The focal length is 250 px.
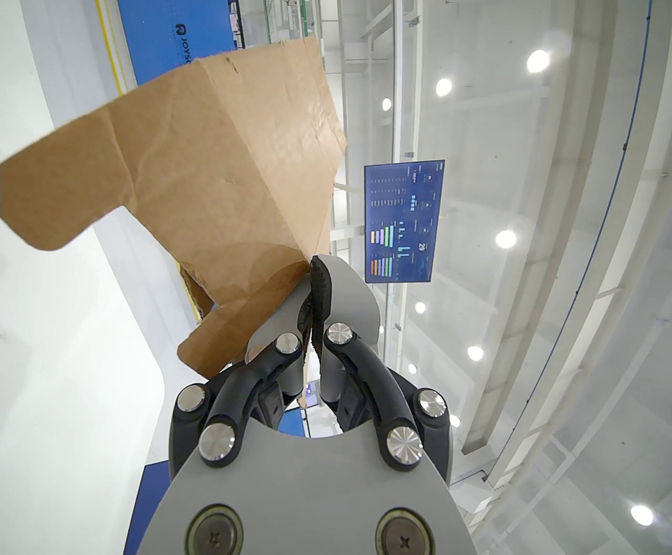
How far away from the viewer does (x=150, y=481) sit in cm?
41.9

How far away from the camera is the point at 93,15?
1581 mm

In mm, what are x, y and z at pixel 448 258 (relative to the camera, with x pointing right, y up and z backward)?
(2329, 189, -4475)

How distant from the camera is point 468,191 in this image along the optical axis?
3.817m

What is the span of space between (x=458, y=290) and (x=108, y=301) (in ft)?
16.488

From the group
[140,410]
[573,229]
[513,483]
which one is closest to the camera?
[140,410]

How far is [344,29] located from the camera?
12.237ft

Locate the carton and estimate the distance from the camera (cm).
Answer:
(209, 167), 8.4 cm

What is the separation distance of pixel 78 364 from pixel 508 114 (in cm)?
443.4

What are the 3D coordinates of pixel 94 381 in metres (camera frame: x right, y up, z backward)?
(-0.292, -0.145, -0.317)

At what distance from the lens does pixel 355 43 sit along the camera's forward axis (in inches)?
151.51

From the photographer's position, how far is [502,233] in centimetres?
357.4

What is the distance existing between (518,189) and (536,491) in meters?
5.680

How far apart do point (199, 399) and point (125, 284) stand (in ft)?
6.515

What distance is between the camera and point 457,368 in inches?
197.23

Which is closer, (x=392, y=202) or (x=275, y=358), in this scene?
(x=275, y=358)

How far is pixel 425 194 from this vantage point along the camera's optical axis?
310.3 centimetres

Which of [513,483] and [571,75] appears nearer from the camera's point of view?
[571,75]
